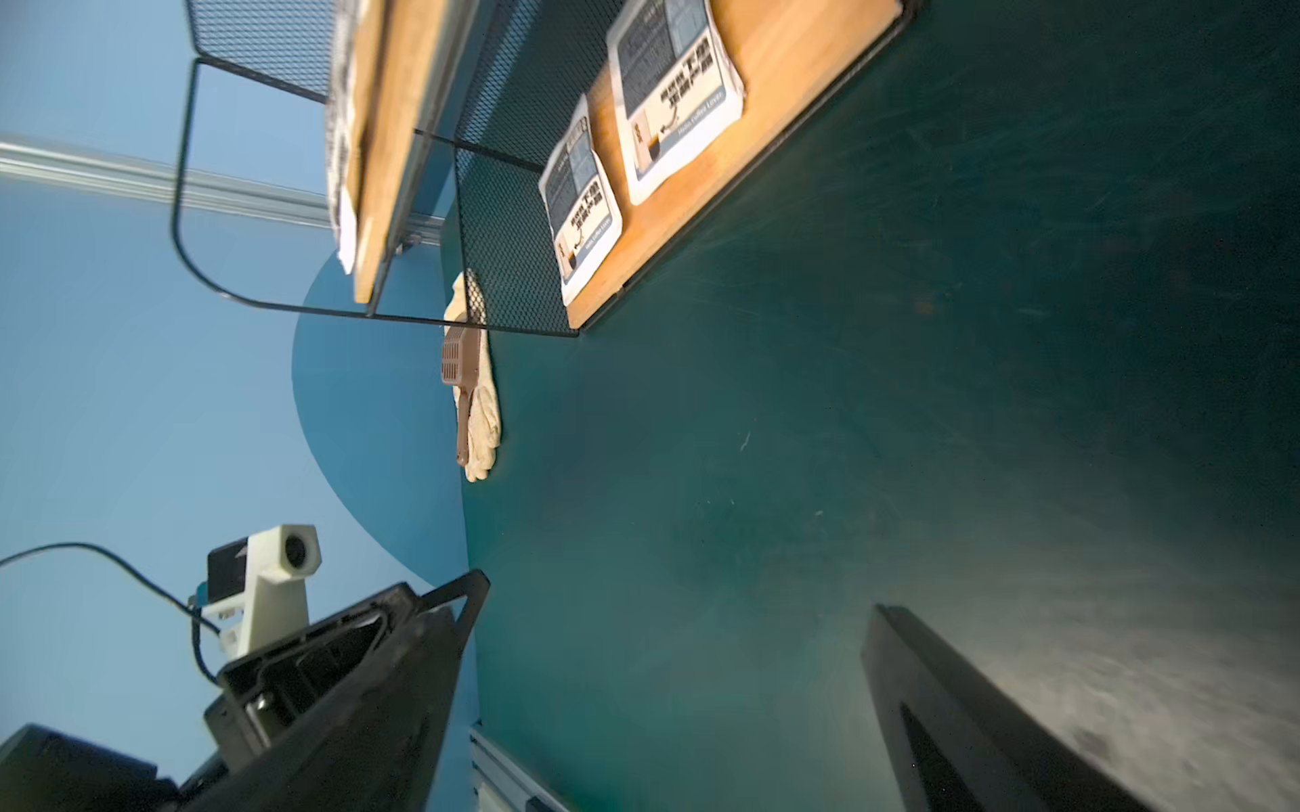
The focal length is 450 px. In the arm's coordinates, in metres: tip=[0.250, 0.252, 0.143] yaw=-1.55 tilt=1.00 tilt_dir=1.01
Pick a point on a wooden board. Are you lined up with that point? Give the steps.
Wooden board: pixel (792, 43)
Going straight down, the gripper lands at: (941, 533)
Gap right in the picture ≈ -0.057 m
Gap up in the picture ≈ 0.206 m
Picture right, in the arm's axes = (cos(yaw), sin(yaw)) = (cos(-1.55), sin(-1.55)) = (0.021, -1.000)
Picture up, in the arm's axes = (-sin(yaw), cos(yaw)) = (1.000, 0.021)
Move = gap right × picture right + gap up × picture up = -0.057 × (0.021, -1.000) + 0.206 × (1.000, 0.021) = (0.205, 0.061) m
New position = tip + move = (0.250, 0.252) + (0.205, 0.061) = (0.455, 0.313) m
Distance to move = √(0.205² + 0.061²) = 0.214 m
Lined up (within 0.02 m)? 0.214 ≥ 0.02, so no
